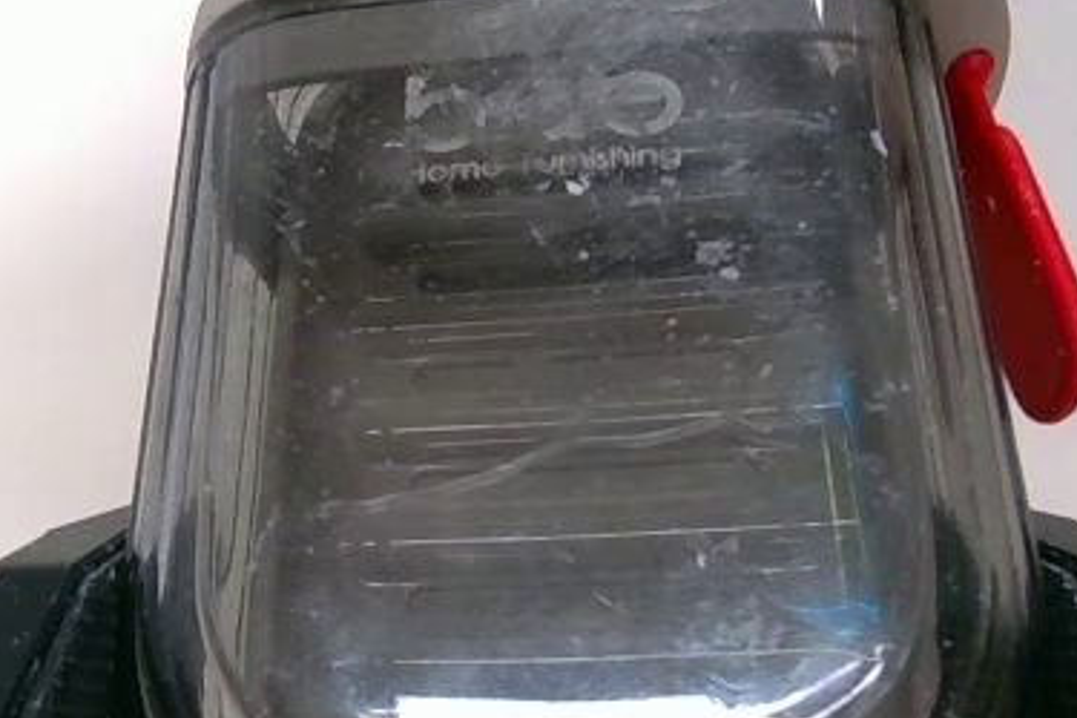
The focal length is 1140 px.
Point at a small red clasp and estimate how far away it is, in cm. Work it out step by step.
Position in the image: (1020, 245)
Edge pixels: (955, 63), (1071, 412)
Span in the image = sqrt((1071 - 955)^2 + (412 - 63)^2) = 368 px
Actual span ≈ 3.1 cm
Depth = focal length * actual span / span in the image = 1140 * 3.1 / 368 = 9.6 cm
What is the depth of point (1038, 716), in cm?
7.6
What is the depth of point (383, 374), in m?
0.085
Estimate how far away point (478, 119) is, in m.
0.088
